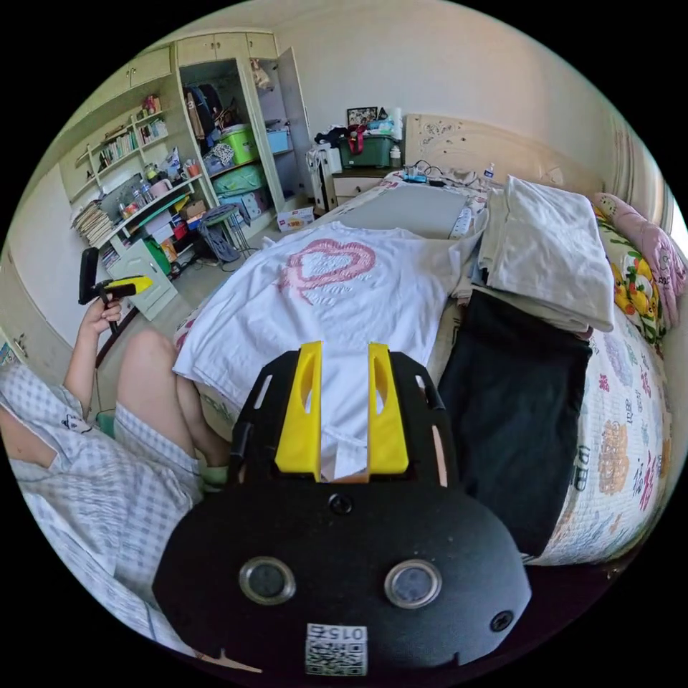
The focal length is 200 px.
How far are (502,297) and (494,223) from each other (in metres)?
0.39

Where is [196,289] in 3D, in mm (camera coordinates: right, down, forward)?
(-2986, -1229, 3272)

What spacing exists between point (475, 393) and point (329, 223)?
1601 millimetres

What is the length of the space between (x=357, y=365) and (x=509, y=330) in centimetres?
57.9

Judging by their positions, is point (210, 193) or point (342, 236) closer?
point (342, 236)

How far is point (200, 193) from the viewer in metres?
2.67

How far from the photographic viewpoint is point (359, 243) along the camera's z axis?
1.24 metres

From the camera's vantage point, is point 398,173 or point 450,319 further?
point 398,173

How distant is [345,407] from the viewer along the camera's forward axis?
65.5cm

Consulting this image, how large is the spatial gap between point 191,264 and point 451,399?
18.829ft

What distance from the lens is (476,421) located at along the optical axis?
526 mm

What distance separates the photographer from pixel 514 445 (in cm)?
45.7

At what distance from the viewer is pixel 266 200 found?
3894 mm

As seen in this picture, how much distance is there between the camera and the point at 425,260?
3.497 ft

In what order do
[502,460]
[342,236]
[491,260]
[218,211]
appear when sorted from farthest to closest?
[218,211] > [342,236] > [491,260] > [502,460]

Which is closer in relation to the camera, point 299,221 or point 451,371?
point 451,371

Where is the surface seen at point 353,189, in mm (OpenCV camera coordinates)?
(127, -2950, 3027)

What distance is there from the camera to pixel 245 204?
11.723 ft

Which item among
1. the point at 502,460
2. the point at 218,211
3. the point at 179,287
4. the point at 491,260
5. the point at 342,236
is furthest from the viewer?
the point at 179,287

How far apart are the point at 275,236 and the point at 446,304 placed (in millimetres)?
4088

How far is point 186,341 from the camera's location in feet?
2.81

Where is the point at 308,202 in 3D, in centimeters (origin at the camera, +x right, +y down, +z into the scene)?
(-104.0, -404.3, 461.6)

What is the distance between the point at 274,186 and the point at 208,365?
15.692 feet
